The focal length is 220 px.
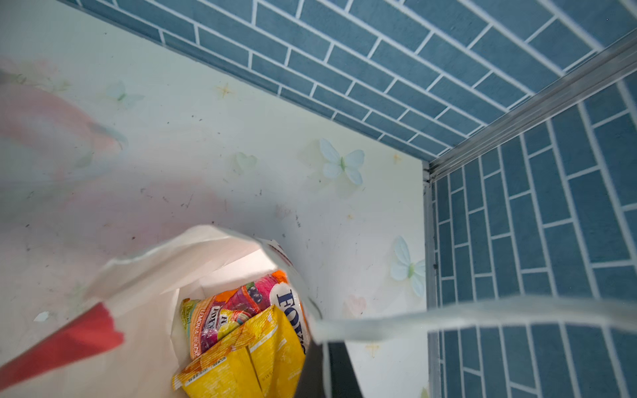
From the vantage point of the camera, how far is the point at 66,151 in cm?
29.5

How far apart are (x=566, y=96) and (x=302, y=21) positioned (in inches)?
17.10

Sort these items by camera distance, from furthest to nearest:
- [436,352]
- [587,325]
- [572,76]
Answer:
[436,352], [572,76], [587,325]

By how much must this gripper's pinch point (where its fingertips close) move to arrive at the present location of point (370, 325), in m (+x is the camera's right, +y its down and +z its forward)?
(0.022, 0.000, 0.009)

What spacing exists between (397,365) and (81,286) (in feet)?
1.497

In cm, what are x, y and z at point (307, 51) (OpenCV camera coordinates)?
(-2.9, -25.2, 38.3)

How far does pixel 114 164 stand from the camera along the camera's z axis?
0.310 m

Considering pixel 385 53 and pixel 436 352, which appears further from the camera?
pixel 436 352

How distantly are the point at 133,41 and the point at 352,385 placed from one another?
54.3 centimetres

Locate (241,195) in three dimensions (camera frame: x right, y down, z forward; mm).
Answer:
(-134, -19, 364)

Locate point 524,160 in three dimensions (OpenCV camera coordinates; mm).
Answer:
(365, -83, 407)

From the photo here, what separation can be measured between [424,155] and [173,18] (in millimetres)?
571

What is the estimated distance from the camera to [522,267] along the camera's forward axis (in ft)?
1.202

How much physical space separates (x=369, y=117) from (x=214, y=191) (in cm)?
34.6

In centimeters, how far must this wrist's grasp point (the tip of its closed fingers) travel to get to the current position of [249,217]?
29.2

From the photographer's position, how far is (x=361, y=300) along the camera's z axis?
0.388 metres

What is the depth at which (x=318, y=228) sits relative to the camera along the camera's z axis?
39.8cm

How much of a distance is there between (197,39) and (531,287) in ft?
2.219

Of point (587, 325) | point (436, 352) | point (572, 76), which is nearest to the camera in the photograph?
point (587, 325)

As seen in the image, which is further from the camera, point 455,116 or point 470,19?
point 455,116

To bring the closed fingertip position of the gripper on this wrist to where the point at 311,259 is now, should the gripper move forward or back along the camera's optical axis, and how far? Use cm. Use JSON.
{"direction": "forward", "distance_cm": 28.3}

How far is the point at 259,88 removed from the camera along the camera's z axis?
463 millimetres

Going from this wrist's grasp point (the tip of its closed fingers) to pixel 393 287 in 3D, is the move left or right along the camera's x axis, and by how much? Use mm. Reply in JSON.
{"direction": "right", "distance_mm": 132}

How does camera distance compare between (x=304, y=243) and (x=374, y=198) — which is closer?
(x=304, y=243)

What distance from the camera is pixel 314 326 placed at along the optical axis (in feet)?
0.278

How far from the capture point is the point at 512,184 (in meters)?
0.416

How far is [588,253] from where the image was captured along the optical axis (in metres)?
0.300
